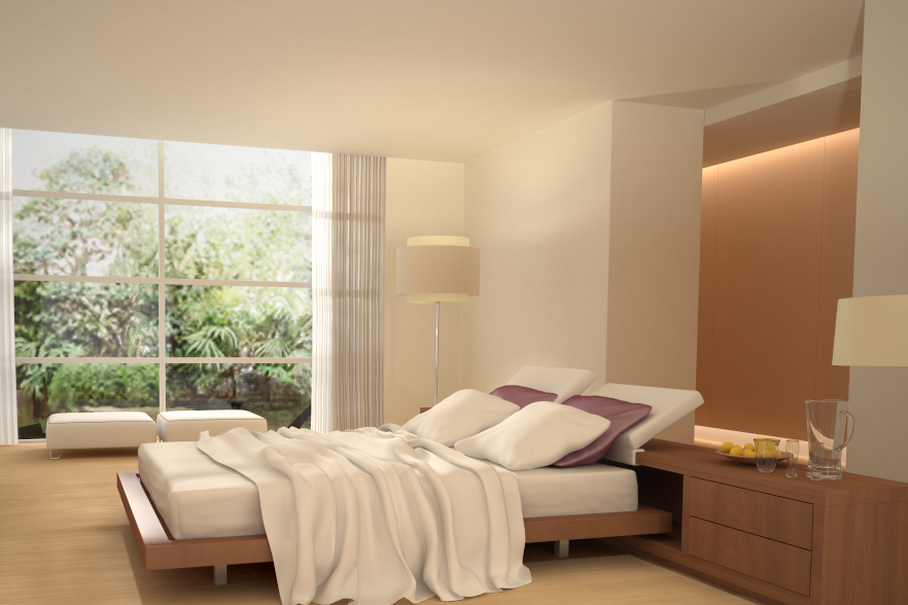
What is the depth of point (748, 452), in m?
4.20
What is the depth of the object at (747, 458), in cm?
423.4
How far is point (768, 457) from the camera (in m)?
3.93
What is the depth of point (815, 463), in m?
3.74
